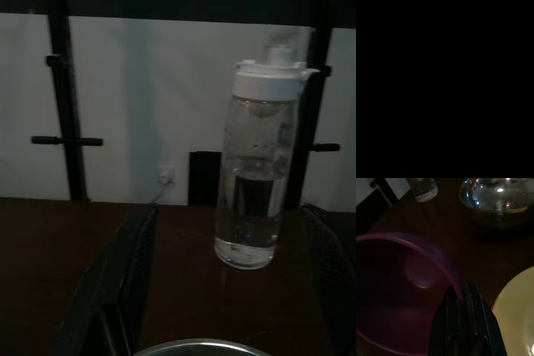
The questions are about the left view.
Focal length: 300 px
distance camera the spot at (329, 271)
8.3 centimeters
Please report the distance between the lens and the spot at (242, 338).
25.8 centimeters
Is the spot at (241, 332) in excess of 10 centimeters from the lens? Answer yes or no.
Yes
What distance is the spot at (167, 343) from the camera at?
21.2 centimeters
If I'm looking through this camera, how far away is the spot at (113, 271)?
7.3 centimeters
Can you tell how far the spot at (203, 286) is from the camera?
31.6 centimeters
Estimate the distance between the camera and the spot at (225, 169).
31.1 centimeters
